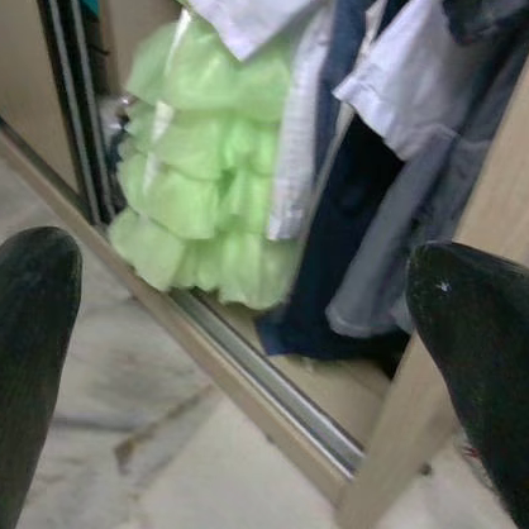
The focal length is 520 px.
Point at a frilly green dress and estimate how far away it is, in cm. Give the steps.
Location: (199, 149)
Edges: (197, 287), (226, 49)
Size in the image = sqrt((226 - 197)^2 + (287 - 49)^2) = 240 px
True size: about 33.4 cm
Distance = focal length * true size / size in the image = 520 * 33.4 / 240 = 72.4 cm
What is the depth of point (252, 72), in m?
0.61
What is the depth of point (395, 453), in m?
0.54
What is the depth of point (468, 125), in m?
0.48
